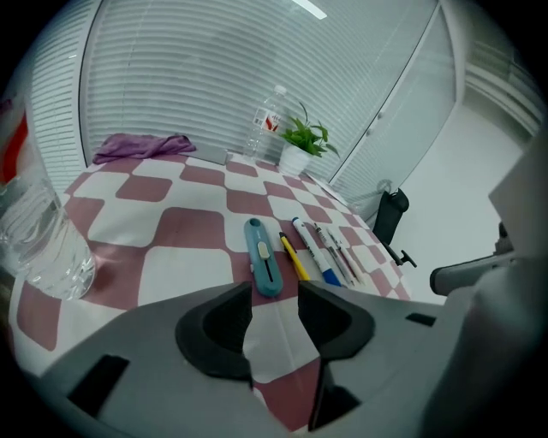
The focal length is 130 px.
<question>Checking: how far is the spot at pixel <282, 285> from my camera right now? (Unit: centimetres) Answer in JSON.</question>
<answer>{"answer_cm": 13.2}</answer>
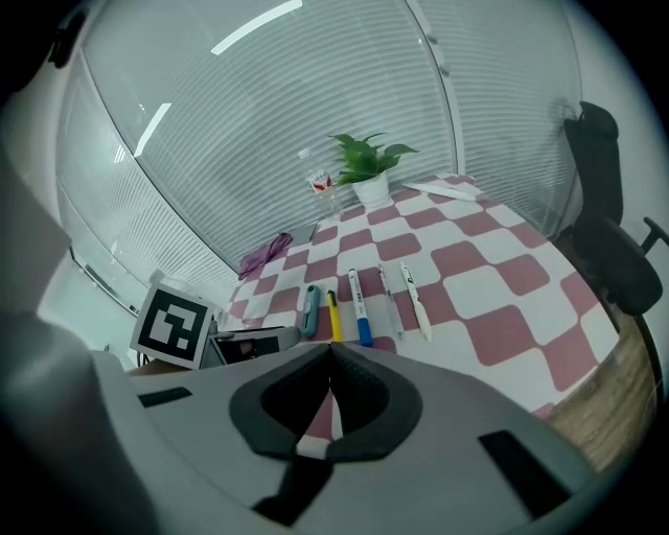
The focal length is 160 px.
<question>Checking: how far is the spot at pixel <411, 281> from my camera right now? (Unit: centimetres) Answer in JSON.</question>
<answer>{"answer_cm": 23.2}</answer>
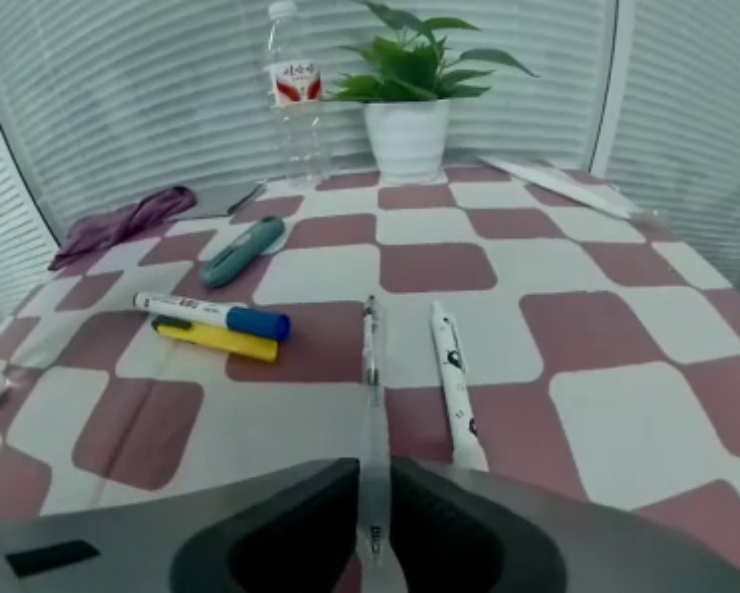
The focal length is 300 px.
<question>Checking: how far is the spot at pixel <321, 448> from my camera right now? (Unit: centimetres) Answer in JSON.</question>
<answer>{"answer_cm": 12.3}</answer>
